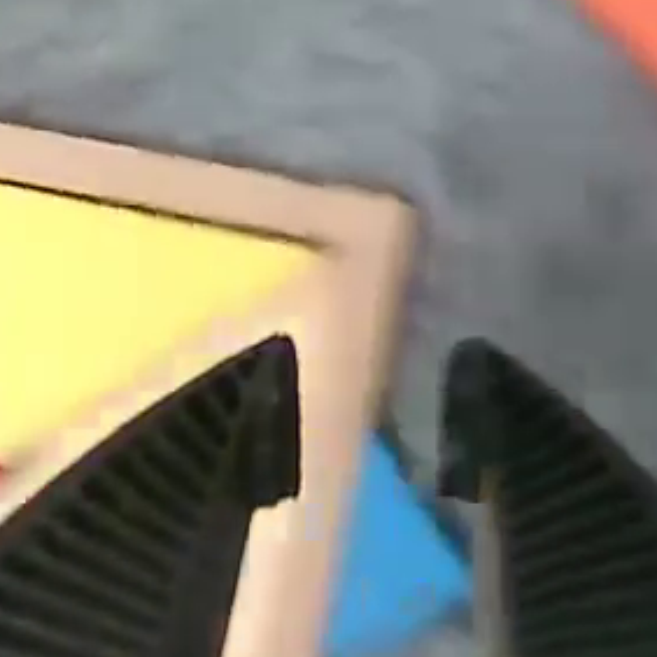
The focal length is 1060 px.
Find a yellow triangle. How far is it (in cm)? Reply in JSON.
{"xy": [31, 297], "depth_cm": 19.9}
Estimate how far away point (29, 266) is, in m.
0.200
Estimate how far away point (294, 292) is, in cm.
19.9
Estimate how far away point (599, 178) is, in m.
0.209
